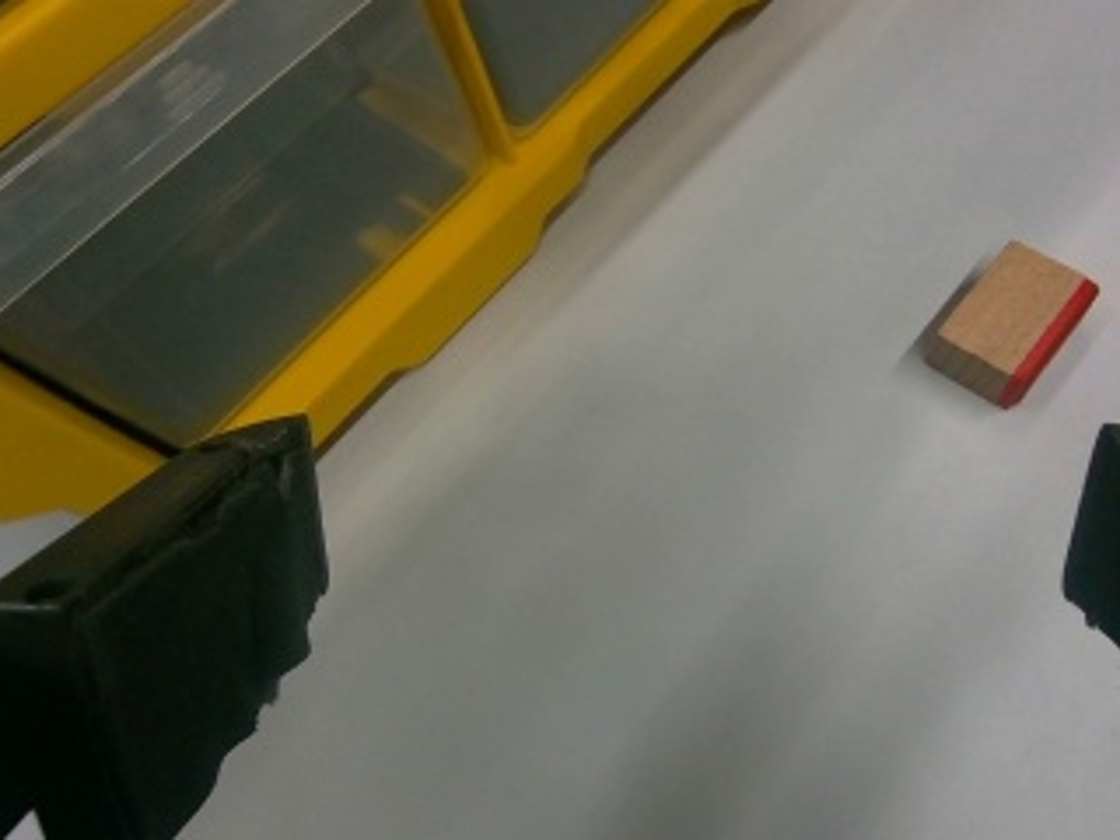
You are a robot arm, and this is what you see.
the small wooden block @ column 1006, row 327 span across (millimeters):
24
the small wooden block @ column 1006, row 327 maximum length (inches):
1.5
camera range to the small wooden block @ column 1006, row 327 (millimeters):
183
